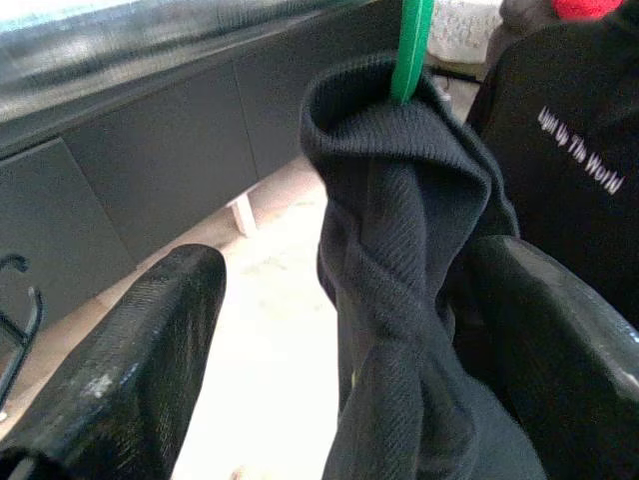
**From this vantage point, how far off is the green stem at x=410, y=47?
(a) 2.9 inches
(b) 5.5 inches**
(a)

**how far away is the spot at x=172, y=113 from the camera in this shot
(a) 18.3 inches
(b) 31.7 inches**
(b)

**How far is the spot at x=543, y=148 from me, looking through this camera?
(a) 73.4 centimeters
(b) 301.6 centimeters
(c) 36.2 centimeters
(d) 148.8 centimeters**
(c)

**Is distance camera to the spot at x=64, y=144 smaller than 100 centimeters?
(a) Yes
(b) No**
(a)

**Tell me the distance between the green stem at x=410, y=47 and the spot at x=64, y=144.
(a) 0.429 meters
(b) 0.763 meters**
(b)

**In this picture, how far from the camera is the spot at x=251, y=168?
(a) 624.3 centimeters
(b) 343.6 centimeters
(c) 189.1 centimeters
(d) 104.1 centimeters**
(d)

